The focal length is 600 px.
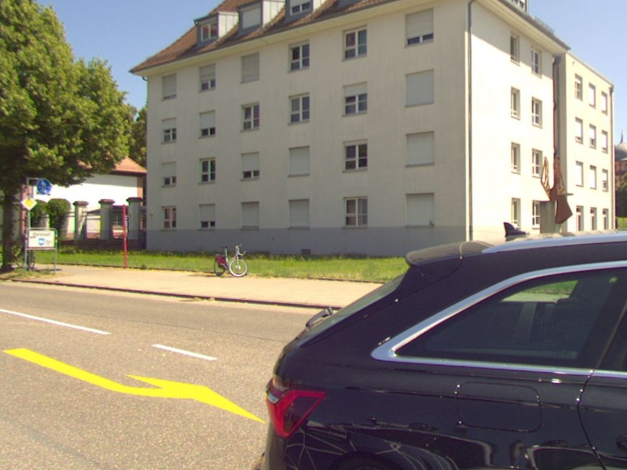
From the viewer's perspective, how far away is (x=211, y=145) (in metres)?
36.6

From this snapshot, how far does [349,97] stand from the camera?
29.6 metres

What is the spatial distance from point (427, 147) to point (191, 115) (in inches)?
674

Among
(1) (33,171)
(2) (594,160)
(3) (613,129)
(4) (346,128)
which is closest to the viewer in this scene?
(1) (33,171)

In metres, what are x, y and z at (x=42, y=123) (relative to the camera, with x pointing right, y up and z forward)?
(-10.45, 4.28, 25.04)

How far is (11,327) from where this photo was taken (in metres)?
10.8

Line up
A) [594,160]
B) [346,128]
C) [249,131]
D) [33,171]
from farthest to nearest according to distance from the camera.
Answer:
1. [594,160]
2. [249,131]
3. [346,128]
4. [33,171]

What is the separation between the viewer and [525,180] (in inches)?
1151

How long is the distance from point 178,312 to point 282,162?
2014cm

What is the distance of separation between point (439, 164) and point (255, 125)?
12237 millimetres

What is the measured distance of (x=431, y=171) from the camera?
26.3 m

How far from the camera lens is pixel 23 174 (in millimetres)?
23766

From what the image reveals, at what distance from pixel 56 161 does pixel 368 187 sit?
13054mm

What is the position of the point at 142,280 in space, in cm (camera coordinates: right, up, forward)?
(-577, -149, 2164)

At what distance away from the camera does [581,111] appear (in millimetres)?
36026

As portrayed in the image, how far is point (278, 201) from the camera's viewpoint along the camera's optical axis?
107 feet

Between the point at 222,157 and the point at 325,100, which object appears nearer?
the point at 325,100

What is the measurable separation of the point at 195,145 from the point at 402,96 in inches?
595

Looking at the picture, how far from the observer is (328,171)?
30399 millimetres

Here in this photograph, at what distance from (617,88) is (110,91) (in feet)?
116

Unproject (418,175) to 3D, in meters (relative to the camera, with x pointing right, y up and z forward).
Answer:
(4.73, 2.59, 26.79)

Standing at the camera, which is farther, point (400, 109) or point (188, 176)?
point (188, 176)
